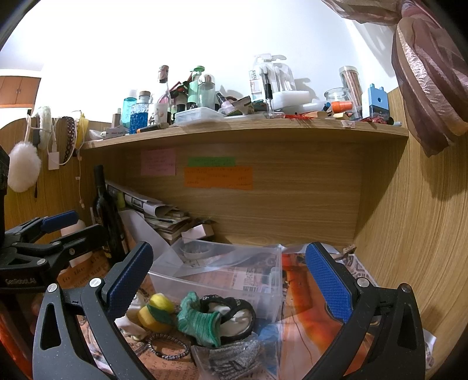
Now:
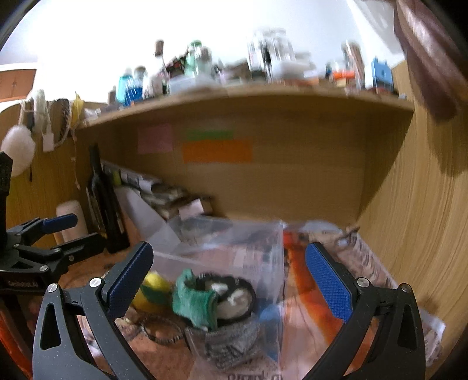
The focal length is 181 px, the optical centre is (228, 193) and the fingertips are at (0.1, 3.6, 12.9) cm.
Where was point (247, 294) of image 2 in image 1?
[248, 314]
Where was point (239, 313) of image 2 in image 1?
[240, 332]
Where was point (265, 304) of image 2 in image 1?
[265, 323]
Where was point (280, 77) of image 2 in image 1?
[281, 108]
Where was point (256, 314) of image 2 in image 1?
[256, 333]
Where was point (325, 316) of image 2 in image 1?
[321, 332]
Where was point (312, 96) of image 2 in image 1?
[311, 128]
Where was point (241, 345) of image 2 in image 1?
[242, 361]
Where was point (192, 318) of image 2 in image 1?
[196, 336]
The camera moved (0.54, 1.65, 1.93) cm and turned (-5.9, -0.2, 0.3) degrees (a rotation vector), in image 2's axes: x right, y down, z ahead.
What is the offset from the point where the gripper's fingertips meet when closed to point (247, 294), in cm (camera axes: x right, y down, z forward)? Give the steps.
Same point in image 1: (248, 314)
Lens distortion: too large to triangulate
Estimated depth ≈ 24.4 cm
Right of the camera ≈ 2.9 cm
Down from the camera ≈ 15.5 cm
Offset = (right, down, depth) - fingertips = (2.9, 15.5, 24.4) - (0.1, 3.6, 12.9) = (2.8, 11.9, 11.5) cm
Between the fingers? no
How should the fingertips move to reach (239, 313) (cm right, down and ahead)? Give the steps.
Same point in image 1: (240, 332)
Lens distortion: too large to triangulate
Estimated depth ≈ 22.1 cm
Right of the camera ≈ 1.6 cm
Down from the camera ≈ 17.6 cm
Offset = (right, down, depth) - fingertips = (1.6, 17.6, 22.1) - (0.1, 3.6, 12.9) = (1.5, 14.0, 9.2) cm
Between the fingers? no
